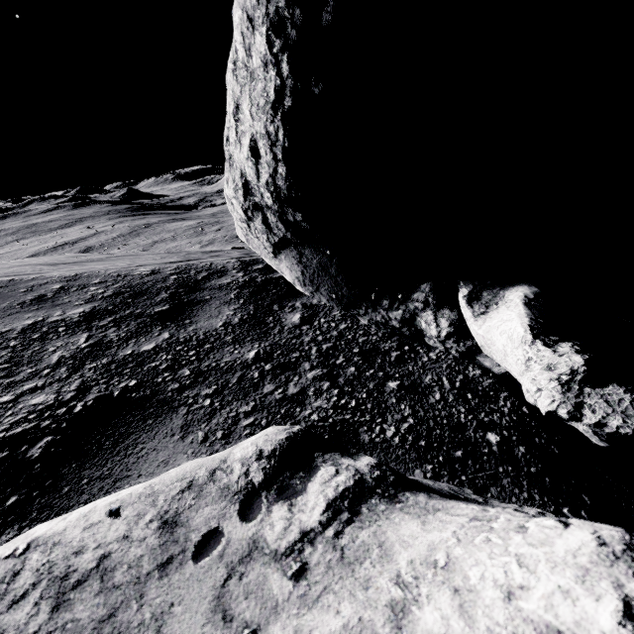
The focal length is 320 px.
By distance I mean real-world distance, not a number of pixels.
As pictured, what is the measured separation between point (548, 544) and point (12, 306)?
387 cm

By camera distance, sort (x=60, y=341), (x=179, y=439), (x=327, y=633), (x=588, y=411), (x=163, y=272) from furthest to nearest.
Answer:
(x=163, y=272) → (x=60, y=341) → (x=179, y=439) → (x=588, y=411) → (x=327, y=633)

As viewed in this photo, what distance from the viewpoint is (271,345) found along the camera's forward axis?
213 cm

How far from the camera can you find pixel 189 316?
257cm

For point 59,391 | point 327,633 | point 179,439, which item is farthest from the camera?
point 59,391

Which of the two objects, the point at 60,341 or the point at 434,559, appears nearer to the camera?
the point at 434,559

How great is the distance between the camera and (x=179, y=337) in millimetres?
2258

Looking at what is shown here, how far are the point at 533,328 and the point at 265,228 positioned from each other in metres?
1.60

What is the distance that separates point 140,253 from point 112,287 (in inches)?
257

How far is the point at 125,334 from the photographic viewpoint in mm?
2318

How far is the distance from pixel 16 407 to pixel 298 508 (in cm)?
174

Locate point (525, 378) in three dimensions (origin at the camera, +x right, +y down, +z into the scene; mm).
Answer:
(685, 203, 1041)

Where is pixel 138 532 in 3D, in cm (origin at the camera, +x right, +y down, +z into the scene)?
(-43, 52, 76)

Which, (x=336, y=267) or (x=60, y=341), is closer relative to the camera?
(x=336, y=267)

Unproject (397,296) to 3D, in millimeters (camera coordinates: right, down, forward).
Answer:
(489, -123, 1920)

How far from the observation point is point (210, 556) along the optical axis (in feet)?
2.27

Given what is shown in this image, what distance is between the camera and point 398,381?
68.6 inches

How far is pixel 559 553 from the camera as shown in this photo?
0.46 metres

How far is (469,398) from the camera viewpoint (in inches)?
63.2

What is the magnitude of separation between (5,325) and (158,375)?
1677 millimetres

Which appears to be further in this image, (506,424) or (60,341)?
(60,341)

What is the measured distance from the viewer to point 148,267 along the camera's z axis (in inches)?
149

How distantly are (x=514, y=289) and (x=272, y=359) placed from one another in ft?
4.48
